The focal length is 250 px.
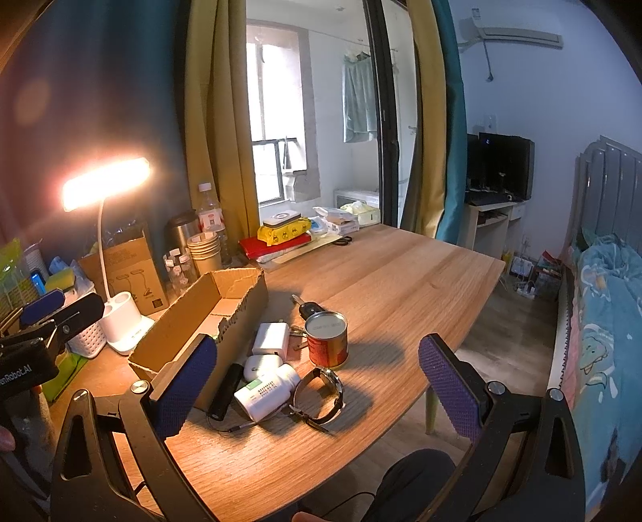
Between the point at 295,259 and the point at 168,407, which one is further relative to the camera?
the point at 295,259

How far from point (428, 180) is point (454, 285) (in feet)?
2.779

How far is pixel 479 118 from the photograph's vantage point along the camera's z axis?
1.413 meters

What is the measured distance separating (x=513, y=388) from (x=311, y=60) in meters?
3.065

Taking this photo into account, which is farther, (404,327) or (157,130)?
(157,130)

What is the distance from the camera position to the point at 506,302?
4.644 ft

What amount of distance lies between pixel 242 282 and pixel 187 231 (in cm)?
19.7

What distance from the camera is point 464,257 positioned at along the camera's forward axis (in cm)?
54.6

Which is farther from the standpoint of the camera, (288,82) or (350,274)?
(288,82)

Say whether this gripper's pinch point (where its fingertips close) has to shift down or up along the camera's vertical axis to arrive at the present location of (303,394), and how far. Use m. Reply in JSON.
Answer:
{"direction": "down", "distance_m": 0.127}

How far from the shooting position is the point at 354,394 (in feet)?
0.894

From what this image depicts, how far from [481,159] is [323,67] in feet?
5.806

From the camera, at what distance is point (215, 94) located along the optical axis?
18.77 inches

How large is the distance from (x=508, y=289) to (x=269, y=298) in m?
1.945

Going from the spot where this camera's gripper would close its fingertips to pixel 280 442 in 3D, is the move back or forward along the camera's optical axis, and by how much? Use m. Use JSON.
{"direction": "forward", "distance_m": 0.089}

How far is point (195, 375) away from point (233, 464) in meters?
0.204

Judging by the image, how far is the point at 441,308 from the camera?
15.61 inches

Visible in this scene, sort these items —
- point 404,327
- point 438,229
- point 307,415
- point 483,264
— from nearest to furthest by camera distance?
point 307,415, point 404,327, point 483,264, point 438,229

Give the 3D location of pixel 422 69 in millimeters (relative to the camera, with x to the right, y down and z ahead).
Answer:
(527, -968, 873)

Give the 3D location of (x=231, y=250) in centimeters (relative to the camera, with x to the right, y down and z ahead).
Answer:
(-23.6, -3.4, 65.8)

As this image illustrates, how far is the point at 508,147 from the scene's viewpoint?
1.212 meters

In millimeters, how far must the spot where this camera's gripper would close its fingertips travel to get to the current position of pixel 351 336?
256

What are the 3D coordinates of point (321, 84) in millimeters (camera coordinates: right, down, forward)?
(44, -1817, 2054)

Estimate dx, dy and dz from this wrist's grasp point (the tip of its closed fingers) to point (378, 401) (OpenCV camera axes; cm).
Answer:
(7.3, 13.0, 12.9)

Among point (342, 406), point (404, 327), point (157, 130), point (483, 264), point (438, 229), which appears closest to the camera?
point (342, 406)

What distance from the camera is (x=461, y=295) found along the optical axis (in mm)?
417

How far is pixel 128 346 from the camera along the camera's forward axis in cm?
33.2
